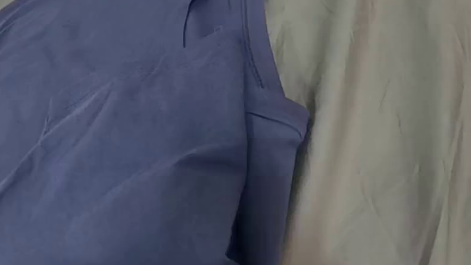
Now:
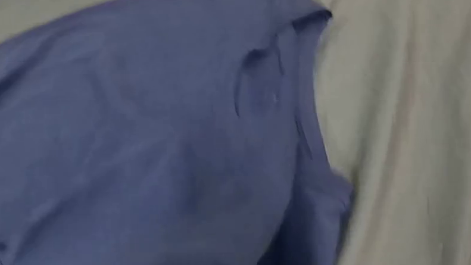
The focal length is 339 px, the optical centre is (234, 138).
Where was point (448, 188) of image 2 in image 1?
[419, 101]
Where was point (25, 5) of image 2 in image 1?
out of view
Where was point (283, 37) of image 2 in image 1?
out of view
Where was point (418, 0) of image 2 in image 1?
out of view
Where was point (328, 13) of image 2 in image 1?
out of view
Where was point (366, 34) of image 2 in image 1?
out of view
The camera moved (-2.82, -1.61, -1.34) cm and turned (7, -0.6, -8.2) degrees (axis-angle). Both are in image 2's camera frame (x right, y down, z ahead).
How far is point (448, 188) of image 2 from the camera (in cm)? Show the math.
Match in image 1: (419, 101)
Lens distortion: too large to triangulate
Depth by eye ≈ 18.7 cm
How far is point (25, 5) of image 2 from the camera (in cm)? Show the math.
Match in image 1: out of view, so can't triangulate
Depth by eye ≈ 66.0 cm
